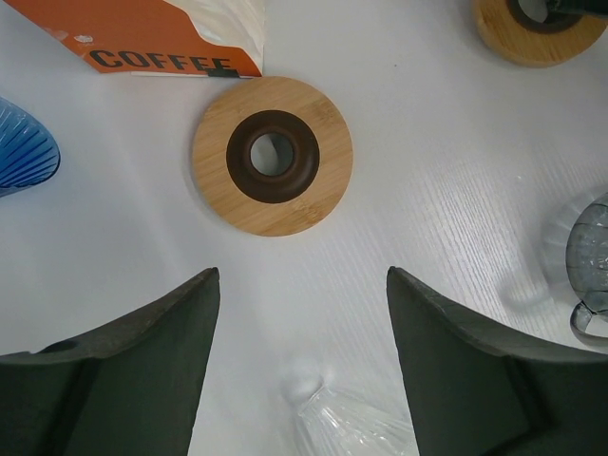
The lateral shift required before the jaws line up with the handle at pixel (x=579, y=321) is 0.196 m to the right.
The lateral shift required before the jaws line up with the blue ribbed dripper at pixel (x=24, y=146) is 0.211 m to the left.
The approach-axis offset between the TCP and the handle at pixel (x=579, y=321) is 0.035 m.
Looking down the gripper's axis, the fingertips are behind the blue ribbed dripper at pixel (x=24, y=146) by 0.145 m.
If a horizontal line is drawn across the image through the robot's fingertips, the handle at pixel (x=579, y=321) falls below it.
